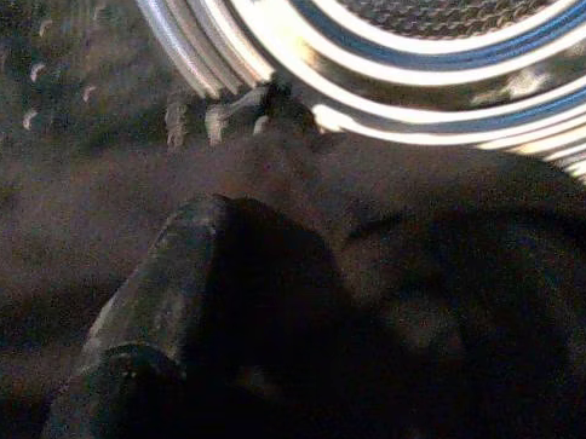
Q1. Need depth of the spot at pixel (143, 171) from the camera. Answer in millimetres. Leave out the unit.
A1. 101

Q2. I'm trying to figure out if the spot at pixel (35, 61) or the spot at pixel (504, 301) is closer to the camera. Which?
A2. spot at pixel (504, 301)

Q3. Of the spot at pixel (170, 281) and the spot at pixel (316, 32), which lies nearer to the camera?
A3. spot at pixel (170, 281)

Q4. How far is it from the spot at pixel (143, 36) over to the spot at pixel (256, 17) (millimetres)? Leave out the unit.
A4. 118

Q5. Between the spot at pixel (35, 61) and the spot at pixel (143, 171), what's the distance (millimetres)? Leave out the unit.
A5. 411

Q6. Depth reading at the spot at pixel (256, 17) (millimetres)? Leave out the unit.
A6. 504

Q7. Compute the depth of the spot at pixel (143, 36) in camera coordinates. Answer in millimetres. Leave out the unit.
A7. 491

